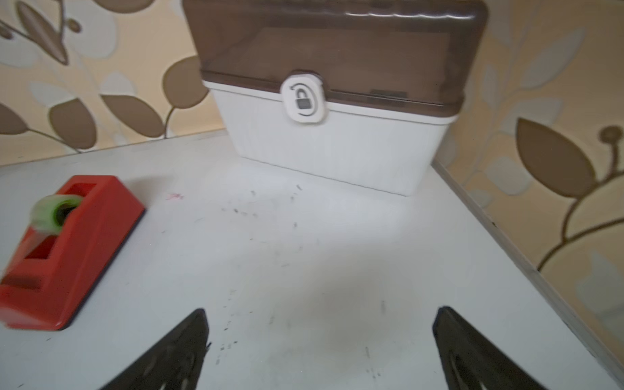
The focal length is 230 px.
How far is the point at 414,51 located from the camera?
8.26 inches

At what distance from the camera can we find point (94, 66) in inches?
15.24

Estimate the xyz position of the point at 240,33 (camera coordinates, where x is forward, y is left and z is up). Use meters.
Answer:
(0.257, 0.080, 0.170)

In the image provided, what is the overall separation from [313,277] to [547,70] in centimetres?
37.3

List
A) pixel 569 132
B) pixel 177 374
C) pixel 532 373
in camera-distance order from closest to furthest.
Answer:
1. pixel 177 374
2. pixel 532 373
3. pixel 569 132

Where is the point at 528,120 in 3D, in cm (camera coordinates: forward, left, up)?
(30.4, -29.6, 9.4)

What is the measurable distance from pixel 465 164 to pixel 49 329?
606 mm

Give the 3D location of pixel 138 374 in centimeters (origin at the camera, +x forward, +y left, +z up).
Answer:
(6.5, 4.8, -4.7)

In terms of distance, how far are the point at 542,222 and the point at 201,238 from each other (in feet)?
1.530

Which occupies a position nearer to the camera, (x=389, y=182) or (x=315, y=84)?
(x=315, y=84)

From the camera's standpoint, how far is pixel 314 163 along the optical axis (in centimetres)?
35.6

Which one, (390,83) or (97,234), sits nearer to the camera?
(390,83)

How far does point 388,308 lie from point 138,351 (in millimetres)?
256

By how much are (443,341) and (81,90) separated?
60.0 cm

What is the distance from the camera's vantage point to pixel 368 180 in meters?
0.343

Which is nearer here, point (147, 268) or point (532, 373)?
point (532, 373)

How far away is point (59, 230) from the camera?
0.849ft

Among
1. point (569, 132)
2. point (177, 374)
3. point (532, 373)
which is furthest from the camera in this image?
point (569, 132)

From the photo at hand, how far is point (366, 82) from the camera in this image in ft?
0.790

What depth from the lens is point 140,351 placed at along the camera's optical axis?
0.229 meters

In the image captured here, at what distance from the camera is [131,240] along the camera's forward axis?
1.037ft

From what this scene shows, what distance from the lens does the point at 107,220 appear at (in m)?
0.291

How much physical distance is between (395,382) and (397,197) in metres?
0.215
